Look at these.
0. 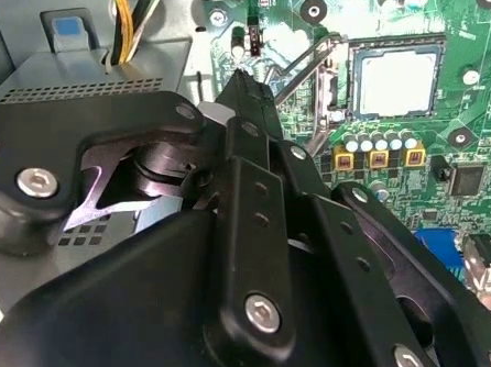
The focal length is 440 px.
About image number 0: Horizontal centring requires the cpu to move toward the left.
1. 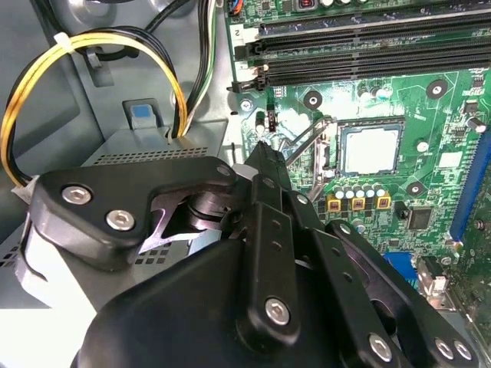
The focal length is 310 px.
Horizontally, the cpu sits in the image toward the right.
